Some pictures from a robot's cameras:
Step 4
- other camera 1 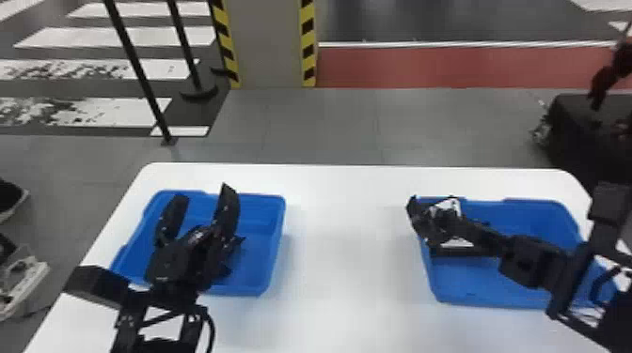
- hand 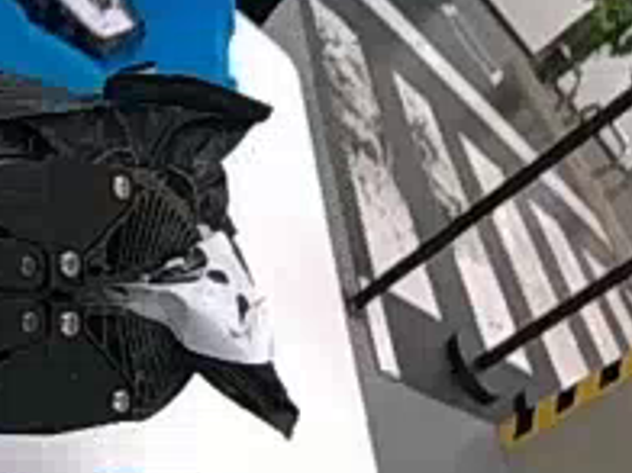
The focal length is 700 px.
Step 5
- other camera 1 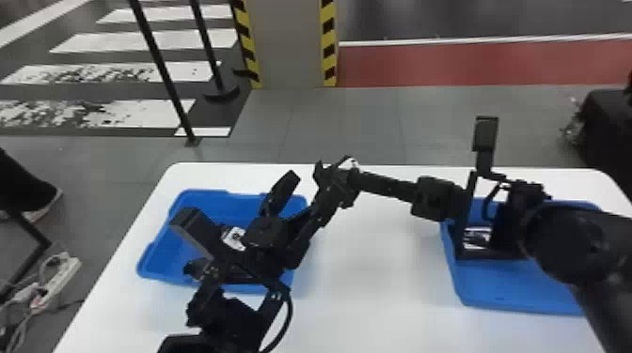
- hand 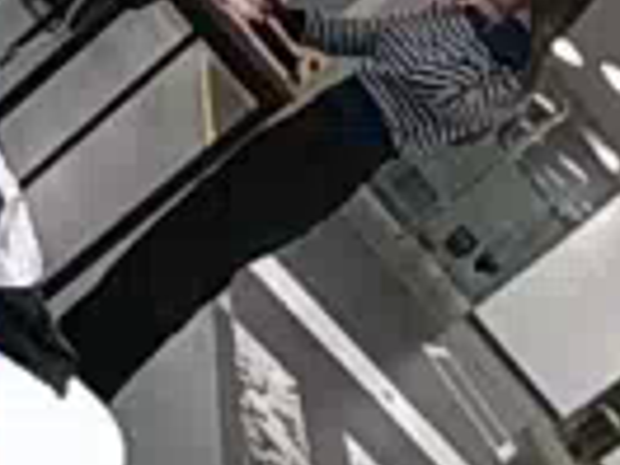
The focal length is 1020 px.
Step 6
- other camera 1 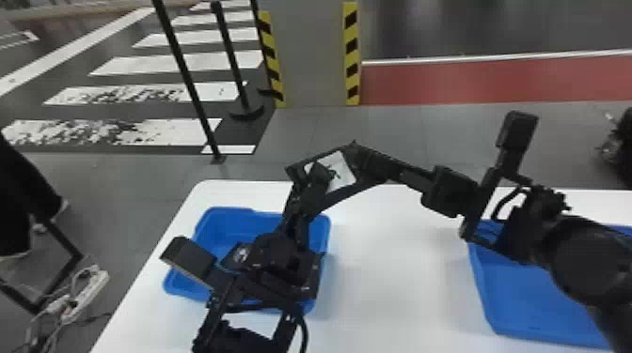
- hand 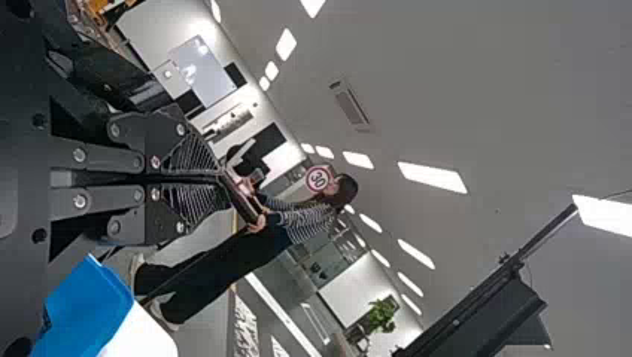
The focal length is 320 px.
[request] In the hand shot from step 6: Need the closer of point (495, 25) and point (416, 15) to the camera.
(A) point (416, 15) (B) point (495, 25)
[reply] (B) point (495, 25)
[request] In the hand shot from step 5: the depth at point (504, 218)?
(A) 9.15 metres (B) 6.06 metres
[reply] (B) 6.06 metres
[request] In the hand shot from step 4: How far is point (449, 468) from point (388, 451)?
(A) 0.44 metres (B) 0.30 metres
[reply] (B) 0.30 metres
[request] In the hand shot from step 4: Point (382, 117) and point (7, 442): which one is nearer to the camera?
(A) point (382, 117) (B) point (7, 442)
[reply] (B) point (7, 442)
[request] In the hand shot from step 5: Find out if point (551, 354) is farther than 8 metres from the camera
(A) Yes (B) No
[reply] (B) No
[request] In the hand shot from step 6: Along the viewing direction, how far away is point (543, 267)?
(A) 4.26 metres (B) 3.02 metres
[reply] (B) 3.02 metres
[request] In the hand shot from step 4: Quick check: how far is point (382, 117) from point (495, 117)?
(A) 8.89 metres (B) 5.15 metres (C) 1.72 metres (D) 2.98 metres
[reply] (D) 2.98 metres
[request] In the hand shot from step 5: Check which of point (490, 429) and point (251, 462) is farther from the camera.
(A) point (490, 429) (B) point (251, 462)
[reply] (A) point (490, 429)
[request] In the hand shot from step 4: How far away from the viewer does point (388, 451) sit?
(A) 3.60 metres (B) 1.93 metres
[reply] (B) 1.93 metres
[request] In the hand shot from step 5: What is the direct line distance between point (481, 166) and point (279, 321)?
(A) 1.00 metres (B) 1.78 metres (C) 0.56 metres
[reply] (B) 1.78 metres
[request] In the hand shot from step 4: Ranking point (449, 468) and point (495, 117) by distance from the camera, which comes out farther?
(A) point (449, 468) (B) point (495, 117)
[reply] (B) point (495, 117)
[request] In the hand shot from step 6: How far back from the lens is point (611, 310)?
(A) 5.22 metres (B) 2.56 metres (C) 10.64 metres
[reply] (B) 2.56 metres
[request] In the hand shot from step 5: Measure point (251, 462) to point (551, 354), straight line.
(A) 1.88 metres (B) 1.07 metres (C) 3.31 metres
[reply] (C) 3.31 metres
